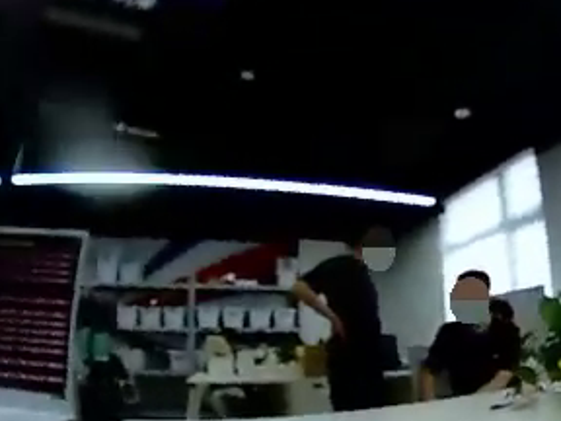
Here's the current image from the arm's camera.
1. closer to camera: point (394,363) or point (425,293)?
Point (394,363)
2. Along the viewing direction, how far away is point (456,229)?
About 4.30 m
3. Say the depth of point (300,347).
About 3.22 m
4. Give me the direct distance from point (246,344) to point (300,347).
About 2.02 m
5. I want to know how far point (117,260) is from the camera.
About 5.21 m
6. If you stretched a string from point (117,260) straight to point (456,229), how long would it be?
About 4.34 m
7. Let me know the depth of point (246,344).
About 5.06 m
